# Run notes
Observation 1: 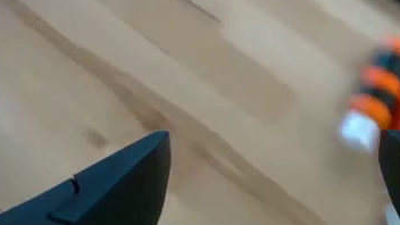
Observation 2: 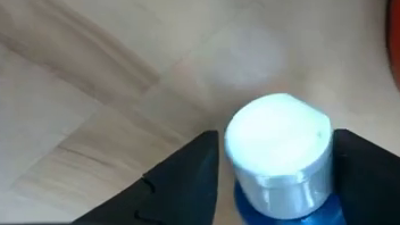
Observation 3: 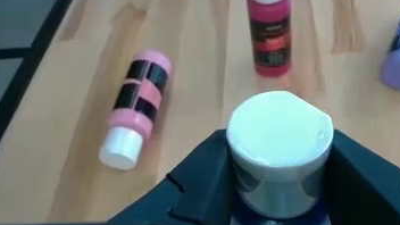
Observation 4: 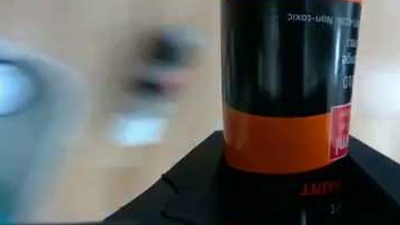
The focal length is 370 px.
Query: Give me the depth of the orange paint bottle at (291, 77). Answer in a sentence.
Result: Along the camera's viewing axis, the orange paint bottle at (291, 77) is 3.0 inches out.
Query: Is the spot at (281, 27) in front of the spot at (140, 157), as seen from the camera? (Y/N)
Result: Y
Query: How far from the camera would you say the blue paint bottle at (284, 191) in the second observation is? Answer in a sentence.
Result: The z-distance from the camera to the blue paint bottle at (284, 191) in the second observation is 3.6 inches.
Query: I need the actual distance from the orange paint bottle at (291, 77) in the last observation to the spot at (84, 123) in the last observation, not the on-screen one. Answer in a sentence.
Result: The distance of the orange paint bottle at (291, 77) in the last observation from the spot at (84, 123) in the last observation is about 10.5 inches.
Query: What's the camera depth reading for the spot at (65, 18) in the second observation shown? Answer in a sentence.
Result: From the lens, the spot at (65, 18) in the second observation shown is about 3.3 inches away.
